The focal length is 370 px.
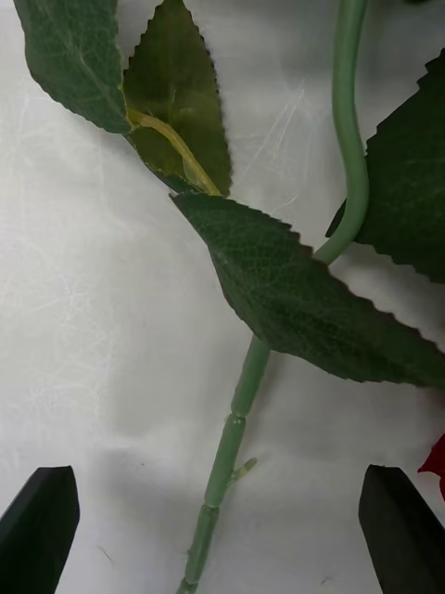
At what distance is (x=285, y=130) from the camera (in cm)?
9.6

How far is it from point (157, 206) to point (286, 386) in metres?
0.066

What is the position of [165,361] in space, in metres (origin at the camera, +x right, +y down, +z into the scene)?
(-0.017, 0.020, 0.114)

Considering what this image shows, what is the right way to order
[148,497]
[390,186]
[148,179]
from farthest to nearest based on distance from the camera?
1. [148,497]
2. [148,179]
3. [390,186]

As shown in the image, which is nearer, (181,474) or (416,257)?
(416,257)

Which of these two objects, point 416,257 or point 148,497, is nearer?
point 416,257

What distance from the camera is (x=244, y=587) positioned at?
131 millimetres

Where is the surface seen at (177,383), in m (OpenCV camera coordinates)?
(-0.014, 0.027, 0.115)

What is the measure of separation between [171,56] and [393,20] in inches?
2.17

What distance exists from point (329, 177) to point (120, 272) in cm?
6.5

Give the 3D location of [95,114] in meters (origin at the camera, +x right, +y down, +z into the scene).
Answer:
(-0.026, -0.038, 0.076)

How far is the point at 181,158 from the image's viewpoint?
8.7 cm

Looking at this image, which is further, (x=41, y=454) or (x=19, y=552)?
(x=41, y=454)

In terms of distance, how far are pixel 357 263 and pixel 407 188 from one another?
2.9cm

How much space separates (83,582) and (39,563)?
7.0cm

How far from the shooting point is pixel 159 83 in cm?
9.2

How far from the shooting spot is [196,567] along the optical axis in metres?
0.120

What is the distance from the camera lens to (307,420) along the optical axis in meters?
0.114

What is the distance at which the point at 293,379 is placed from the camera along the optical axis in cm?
11.1

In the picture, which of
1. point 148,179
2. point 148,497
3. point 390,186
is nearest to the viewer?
point 390,186

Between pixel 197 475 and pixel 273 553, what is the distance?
40 millimetres

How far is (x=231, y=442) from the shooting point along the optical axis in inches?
4.23

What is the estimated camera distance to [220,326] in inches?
4.32
